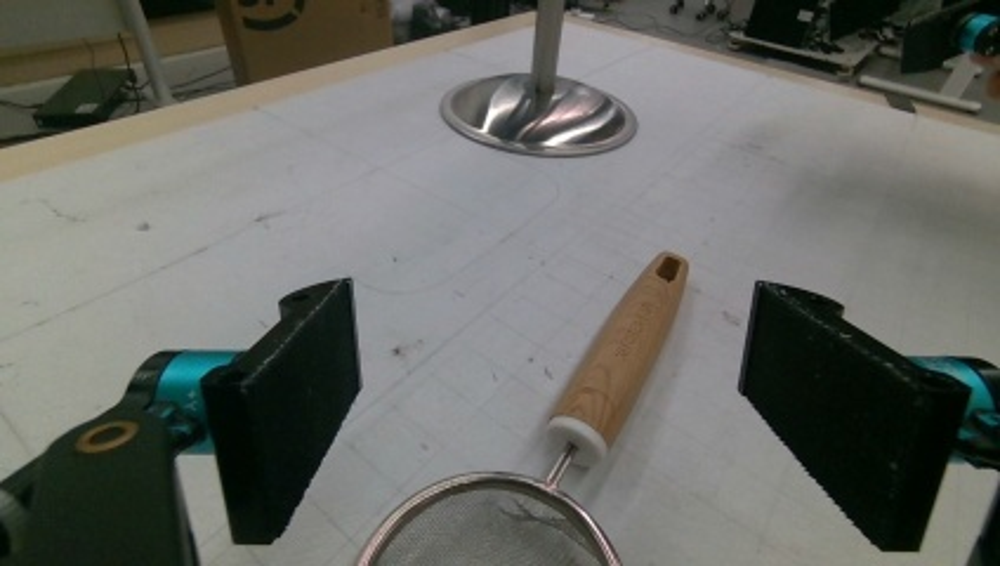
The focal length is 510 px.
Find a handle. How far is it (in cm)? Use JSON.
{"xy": [593, 411], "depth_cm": 16.2}
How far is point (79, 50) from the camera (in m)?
1.801
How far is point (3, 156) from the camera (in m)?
0.291
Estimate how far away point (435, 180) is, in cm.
30.5
